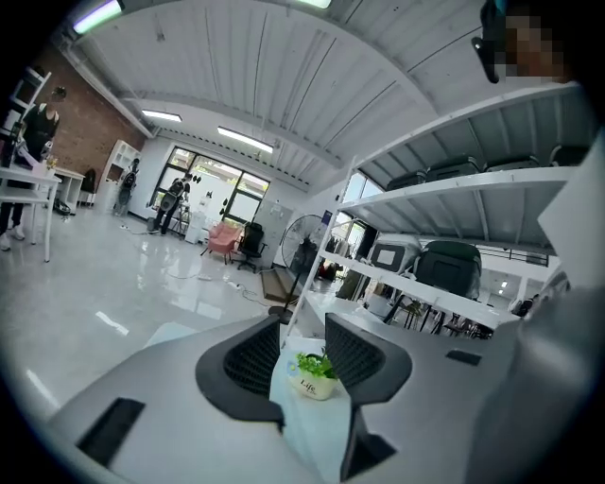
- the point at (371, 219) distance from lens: 114.5 cm
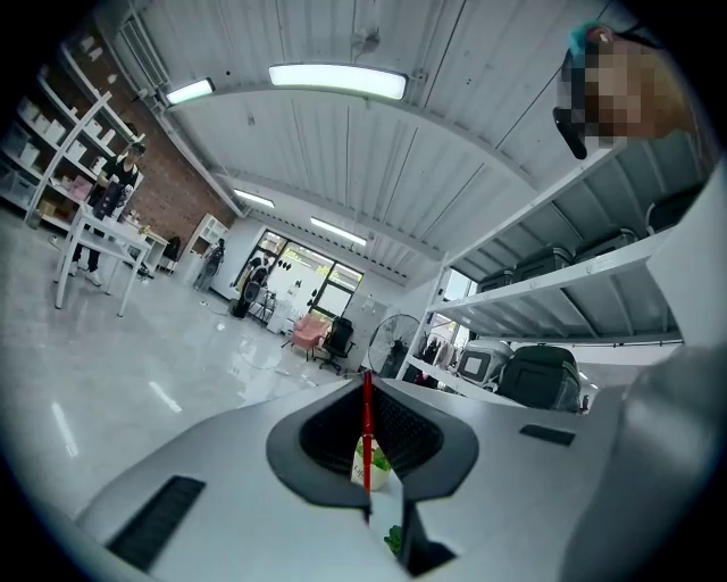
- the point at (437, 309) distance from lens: 118.4 cm
